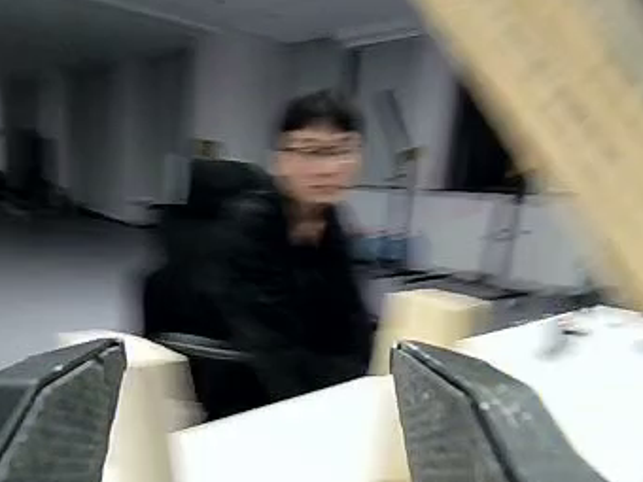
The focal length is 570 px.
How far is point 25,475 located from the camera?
0.059m

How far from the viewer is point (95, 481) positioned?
0.268 ft

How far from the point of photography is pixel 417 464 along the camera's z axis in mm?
84

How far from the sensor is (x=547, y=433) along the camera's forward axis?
6.5 cm

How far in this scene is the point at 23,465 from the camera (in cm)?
5.8

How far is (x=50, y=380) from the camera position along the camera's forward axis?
0.230 ft
